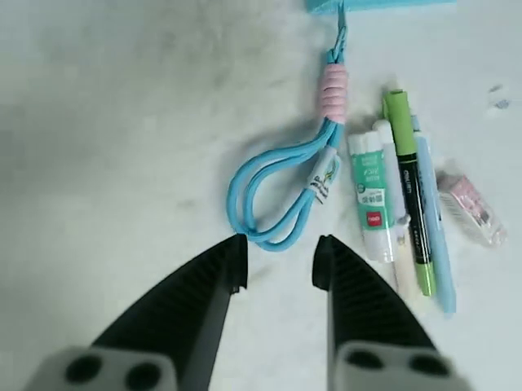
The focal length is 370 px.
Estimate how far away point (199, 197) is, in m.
0.210
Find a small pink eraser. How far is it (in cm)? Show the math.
Location: (469, 208)
Opposite edges: (457, 221), (484, 199)
Apparent size = sqrt((484 - 457)^2 + (221 - 199)^2) = 35 px
Actual size: about 2.4 cm
Depth = focal length * actual size / apparent size = 370 * 2.4 / 35 = 25.4 cm
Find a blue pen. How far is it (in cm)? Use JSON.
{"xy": [432, 220], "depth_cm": 24.7}
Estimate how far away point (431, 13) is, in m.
0.246
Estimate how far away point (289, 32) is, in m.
0.220
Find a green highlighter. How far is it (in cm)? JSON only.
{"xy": [409, 179], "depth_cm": 23.9}
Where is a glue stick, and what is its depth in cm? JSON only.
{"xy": [371, 196], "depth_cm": 22.5}
